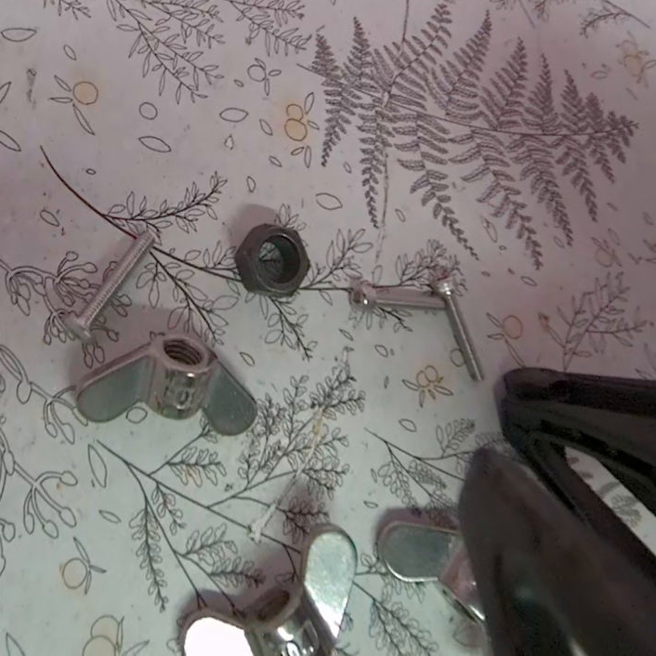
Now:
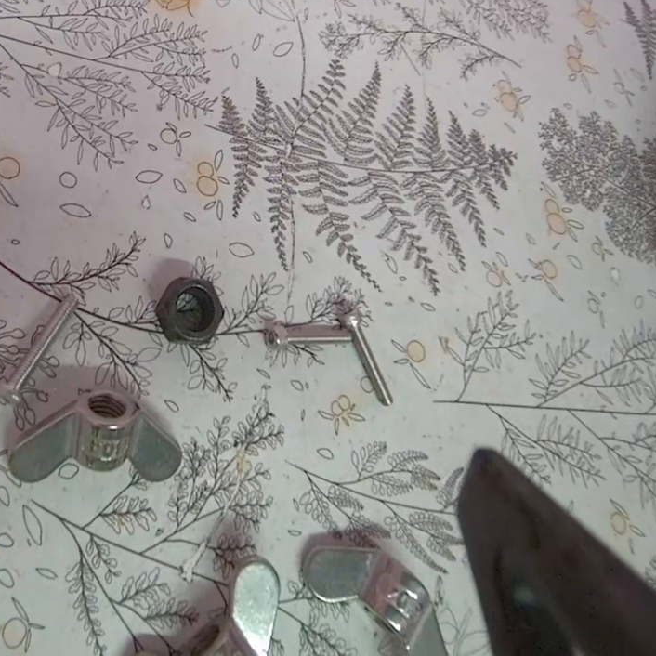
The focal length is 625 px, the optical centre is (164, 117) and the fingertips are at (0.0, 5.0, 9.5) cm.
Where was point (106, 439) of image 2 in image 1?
[181, 386]
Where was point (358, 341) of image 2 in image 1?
[450, 310]
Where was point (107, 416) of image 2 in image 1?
[183, 363]
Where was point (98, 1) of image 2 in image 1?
out of view
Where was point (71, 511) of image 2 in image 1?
[137, 456]
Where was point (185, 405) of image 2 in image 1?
[261, 359]
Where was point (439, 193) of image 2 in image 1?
[548, 159]
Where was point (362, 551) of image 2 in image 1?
[444, 532]
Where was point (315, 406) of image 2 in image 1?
[400, 374]
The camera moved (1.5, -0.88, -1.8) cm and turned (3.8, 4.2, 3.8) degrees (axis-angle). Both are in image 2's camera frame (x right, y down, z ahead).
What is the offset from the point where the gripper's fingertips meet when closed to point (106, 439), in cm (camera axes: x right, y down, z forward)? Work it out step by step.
Match in image 1: (181, 386)
Lens distortion: small
Without the rotation = (181, 386) rotated by (-3.8, -4.2, -3.8) degrees = (155, 436)
Disparity in x = 155 - 106 = 49 px
Pixels from centre = 155 - 164 = -9 px
Depth = (focal length * move right - pixels from centre * move ahead) / disparity = (625 * 1.5 - (-9) * (-1.8)) / 49 = (937.5 - 16.2) / 49 = 921.3 / 49 = 18.8 cm
Right of the camera ~ -1.7 cm
Down from the camera ~ 9.0 cm
From the fingertips = (right, down, depth) - fingertips = (-1.7, 9.0, 18.8) - (0.0, 5.0, 9.5) = (-1.7, 4.0, 9.3) cm
Between the fingers? no
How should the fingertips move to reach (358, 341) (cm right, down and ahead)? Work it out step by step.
Match in image 1: (450, 310)
Lens distortion: small
Without the rotation = (450, 310) rotated by (-3.8, -4.2, -3.8) degrees = (415, 332)
Disparity in x = 415 - 358 = 57 px
Pixels from centre = 415 - 164 = 251 px
Depth = (focal length * move right - pixels from centre * move ahead) / disparity = (625 * 1.5 - 251 * (-1.8)) / 57 = (937.5 - (-451.8)) / 57 = 1389.3 / 57 = 24.4 cm
Right of the camera ~ 7.6 cm
Down from the camera ~ 8.2 cm
From the fingertips = (right, down, depth) - fingertips = (7.6, 8.2, 24.4) - (0.0, 5.0, 9.5) = (7.6, 3.2, 14.9) cm
Between the fingers? no
